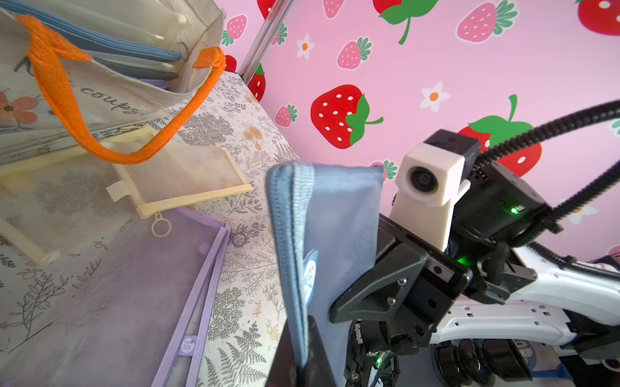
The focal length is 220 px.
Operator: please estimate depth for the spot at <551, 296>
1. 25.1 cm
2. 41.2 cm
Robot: 1. 25.1 cm
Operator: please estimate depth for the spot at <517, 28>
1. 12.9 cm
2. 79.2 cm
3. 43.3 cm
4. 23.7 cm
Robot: 3. 43.3 cm
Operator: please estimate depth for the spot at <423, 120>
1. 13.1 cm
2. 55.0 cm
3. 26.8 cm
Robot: 2. 55.0 cm
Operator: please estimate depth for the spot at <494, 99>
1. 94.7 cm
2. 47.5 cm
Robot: 2. 47.5 cm
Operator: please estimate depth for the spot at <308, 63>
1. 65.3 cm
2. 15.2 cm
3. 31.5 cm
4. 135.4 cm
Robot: 1. 65.3 cm
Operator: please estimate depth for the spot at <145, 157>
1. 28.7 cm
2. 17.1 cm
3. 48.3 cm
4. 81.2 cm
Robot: 1. 28.7 cm
